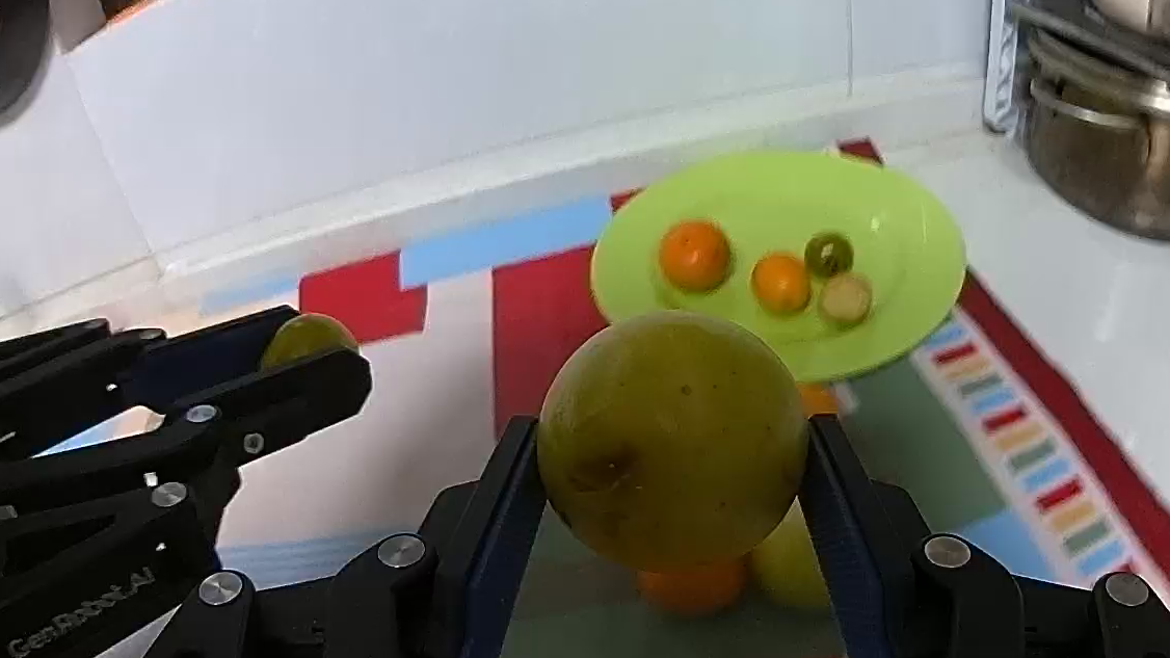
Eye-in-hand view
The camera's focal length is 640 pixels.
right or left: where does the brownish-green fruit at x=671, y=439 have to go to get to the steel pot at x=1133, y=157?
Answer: right
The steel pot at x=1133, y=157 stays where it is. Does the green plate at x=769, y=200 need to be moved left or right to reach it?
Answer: right
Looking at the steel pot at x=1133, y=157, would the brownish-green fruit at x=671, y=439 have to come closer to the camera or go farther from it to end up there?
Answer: farther
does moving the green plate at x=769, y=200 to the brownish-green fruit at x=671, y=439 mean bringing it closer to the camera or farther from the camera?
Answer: closer
